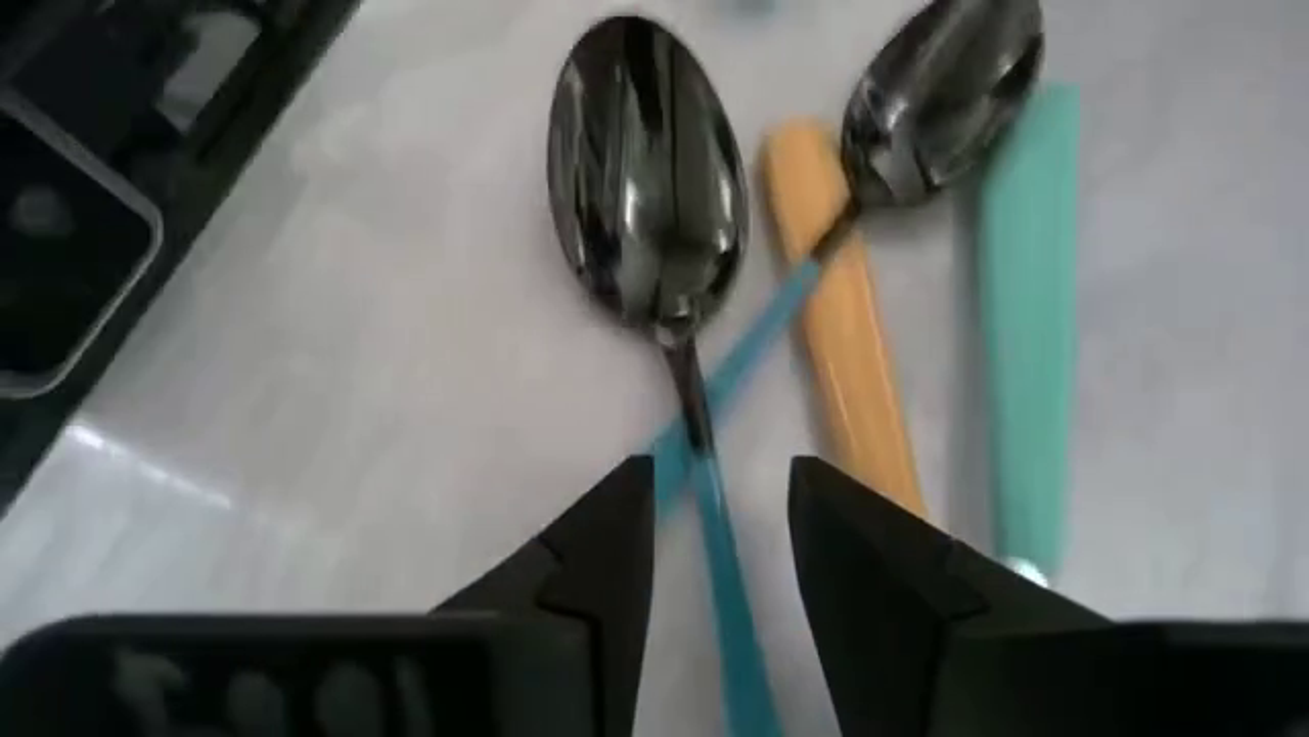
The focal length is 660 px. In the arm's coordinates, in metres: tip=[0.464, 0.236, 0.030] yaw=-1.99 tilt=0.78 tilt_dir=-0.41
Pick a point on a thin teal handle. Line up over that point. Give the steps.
Thin teal handle: pixel (729, 553)
Where the gripper would land: (717, 510)
Gap right in the image ≈ 0.002 m
Gap up in the image ≈ -0.008 m
Image right, in the arm's axes = (cos(yaw), sin(yaw)) = (cos(-1.99), sin(-1.99)) = (-0.407, -0.913)
Image up, in the arm's axes = (-sin(yaw), cos(yaw)) = (0.913, -0.407)
Move = gap right × image right + gap up × image up = 0.002 × (-0.407, -0.913) + (-0.008) × (0.913, -0.407) = (-0.008, 0.001) m
Target = tip + move = (0.464, 0.236) + (-0.008, 0.001) = (0.456, 0.237) m
Length of the move = √((-0.008)² + 0.001²) = 0.008 m
Lined up before the move (within 0.02 m)? 0.008 < 0.02, so yes
